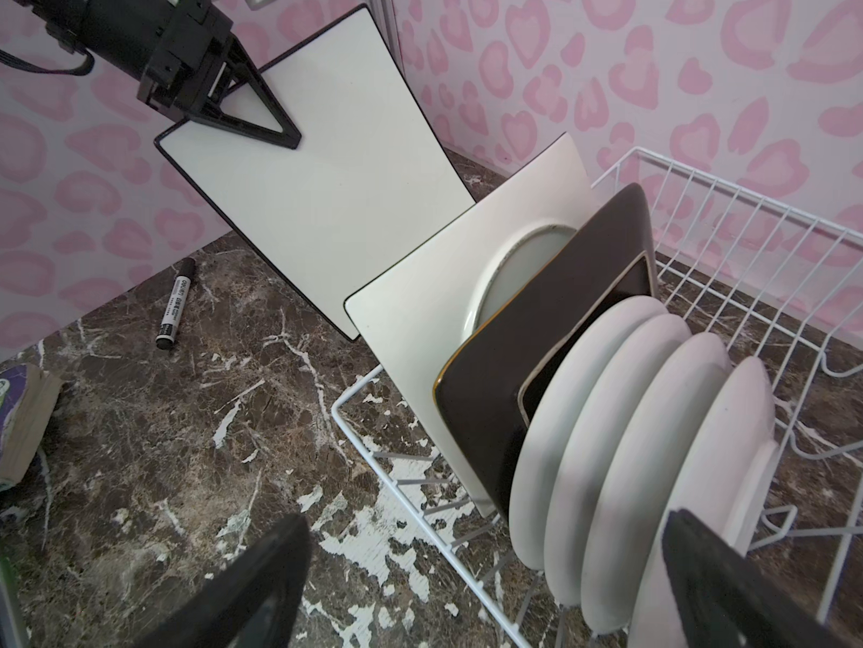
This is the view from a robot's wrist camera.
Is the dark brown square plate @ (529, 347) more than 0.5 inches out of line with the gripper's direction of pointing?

yes

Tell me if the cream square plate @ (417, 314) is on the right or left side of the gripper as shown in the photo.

left

